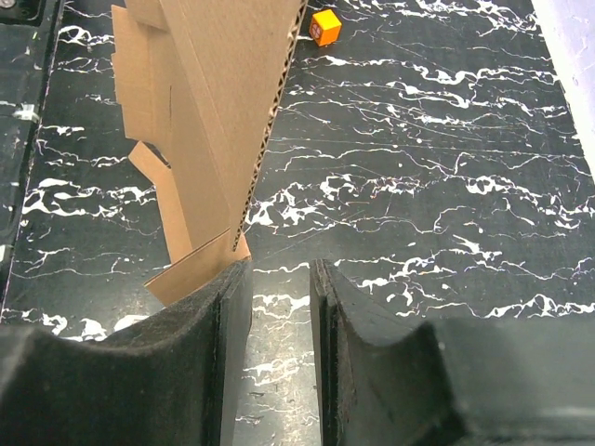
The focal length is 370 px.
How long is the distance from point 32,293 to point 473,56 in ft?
2.08

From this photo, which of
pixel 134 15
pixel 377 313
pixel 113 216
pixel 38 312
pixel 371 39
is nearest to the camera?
pixel 377 313

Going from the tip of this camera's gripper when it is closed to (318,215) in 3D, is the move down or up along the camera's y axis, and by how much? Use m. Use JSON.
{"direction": "up", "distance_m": 0.030}

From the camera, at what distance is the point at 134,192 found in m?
0.39

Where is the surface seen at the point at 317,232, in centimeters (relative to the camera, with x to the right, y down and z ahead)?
(2.1, 0.7, 40.6)

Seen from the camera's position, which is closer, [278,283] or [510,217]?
[278,283]

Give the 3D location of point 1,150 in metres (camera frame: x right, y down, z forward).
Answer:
(-0.311, -0.080, 0.378)

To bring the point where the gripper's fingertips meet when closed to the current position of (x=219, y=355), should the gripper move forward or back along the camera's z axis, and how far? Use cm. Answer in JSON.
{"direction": "back", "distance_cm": 4.9}

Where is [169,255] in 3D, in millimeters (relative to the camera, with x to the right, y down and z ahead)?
(-130, 30, 370)

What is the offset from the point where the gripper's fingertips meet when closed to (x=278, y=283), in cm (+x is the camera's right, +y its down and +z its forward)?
(-1.2, 4.3, 23.0)

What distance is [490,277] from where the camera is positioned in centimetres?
42.4

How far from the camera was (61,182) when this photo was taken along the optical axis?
1.233 ft

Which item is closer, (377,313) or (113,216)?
(377,313)

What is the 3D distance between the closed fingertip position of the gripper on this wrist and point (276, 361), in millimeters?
235

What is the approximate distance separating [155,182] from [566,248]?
0.50 m

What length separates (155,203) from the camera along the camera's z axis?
385 mm

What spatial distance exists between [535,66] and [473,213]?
29.5cm

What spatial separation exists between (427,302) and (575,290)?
0.648 feet

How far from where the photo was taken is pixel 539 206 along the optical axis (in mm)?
470

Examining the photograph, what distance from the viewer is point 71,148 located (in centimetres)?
38.9

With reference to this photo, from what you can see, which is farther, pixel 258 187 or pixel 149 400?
pixel 258 187

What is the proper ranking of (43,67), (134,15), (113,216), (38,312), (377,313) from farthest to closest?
(43,67) > (113,216) > (38,312) > (134,15) > (377,313)

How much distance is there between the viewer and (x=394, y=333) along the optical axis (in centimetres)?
7.3

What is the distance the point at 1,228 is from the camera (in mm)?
354

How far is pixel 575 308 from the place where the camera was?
1.411 feet

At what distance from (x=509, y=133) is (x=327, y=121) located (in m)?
0.26

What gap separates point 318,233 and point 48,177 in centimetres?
28.9
